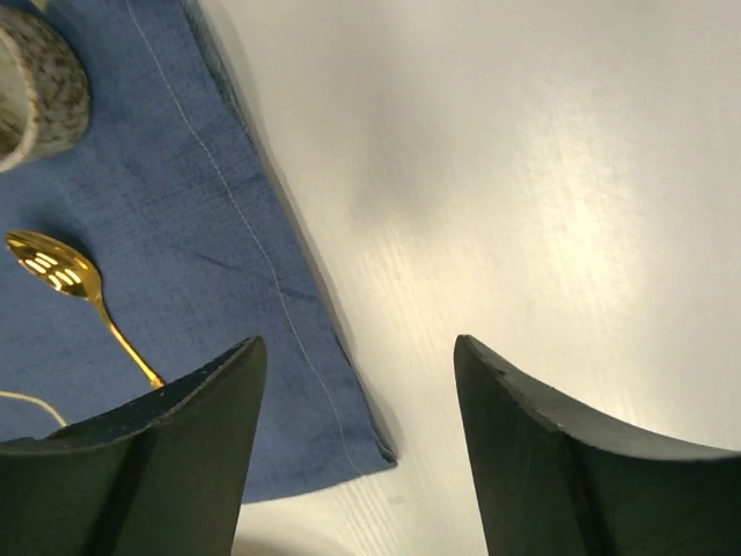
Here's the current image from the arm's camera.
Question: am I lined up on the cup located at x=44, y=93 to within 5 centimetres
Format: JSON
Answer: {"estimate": false}

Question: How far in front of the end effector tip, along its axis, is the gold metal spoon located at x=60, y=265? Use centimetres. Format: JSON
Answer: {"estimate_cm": 8.2}

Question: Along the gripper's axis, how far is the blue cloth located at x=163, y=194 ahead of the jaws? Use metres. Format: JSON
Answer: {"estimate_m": 0.101}

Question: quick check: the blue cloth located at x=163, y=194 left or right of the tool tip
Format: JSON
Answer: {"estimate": "left"}

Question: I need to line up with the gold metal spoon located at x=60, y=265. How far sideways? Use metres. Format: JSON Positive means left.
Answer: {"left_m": 0.163}

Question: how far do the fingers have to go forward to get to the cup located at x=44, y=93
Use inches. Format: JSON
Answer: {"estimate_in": 3.9}

